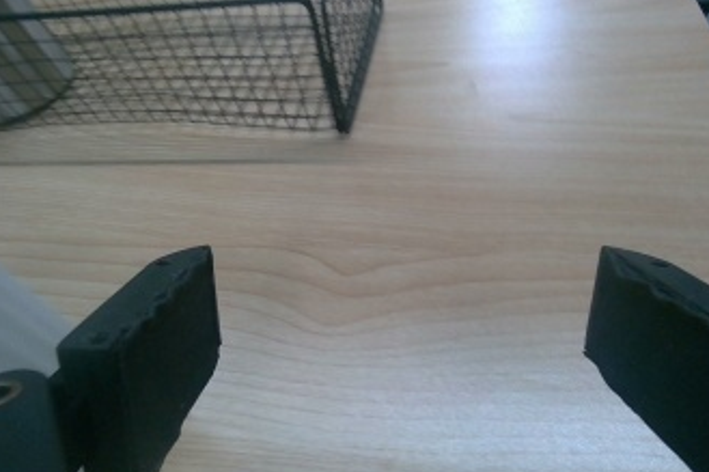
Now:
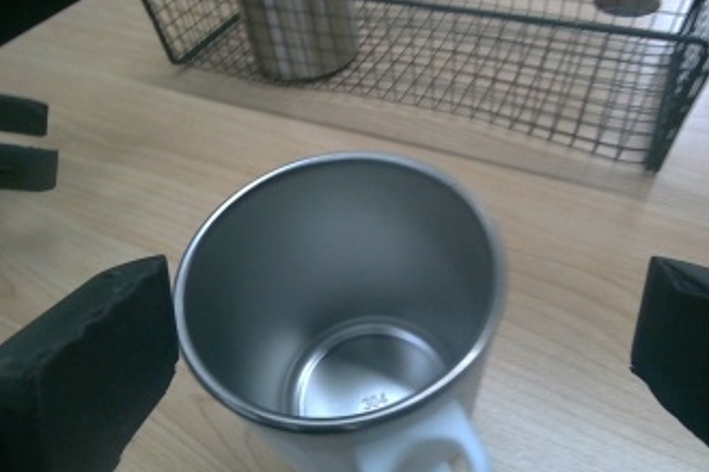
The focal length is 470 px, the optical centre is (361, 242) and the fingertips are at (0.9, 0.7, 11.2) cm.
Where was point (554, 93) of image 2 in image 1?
[246, 79]
